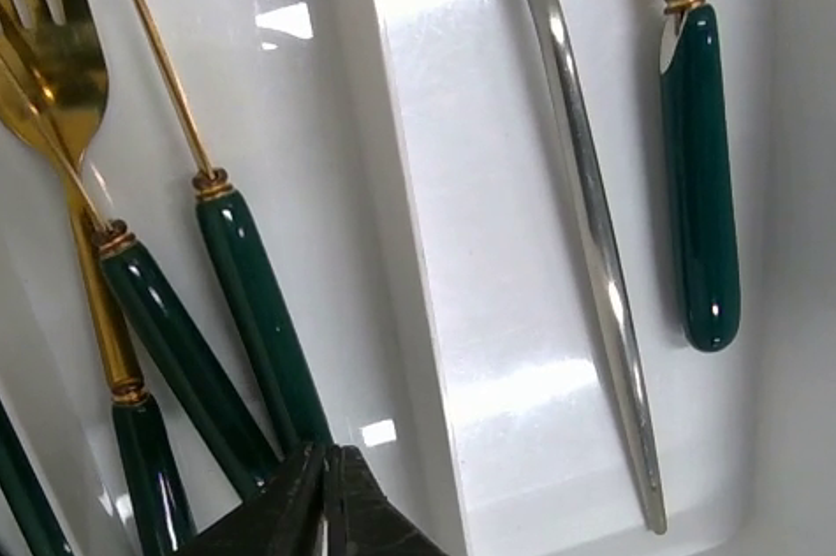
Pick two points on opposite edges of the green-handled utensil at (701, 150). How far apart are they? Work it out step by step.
True span ≈ 1.3 cm
Edges: (666, 153), (727, 148)
Span in pixels = √((727 − 666)² + (153 − 148)²) = 61 px
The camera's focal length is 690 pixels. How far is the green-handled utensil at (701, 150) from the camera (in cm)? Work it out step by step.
Depth = focal length × true span / span in pixels = 690 × 1.3 / 61 = 14.7 cm
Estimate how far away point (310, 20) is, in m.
0.133
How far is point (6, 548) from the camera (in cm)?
16.1
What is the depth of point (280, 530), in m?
0.097
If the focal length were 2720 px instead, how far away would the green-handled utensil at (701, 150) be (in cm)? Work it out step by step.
Depth = focal length × true span / span in pixels = 2720 × 1.3 / 61 = 58.0 cm
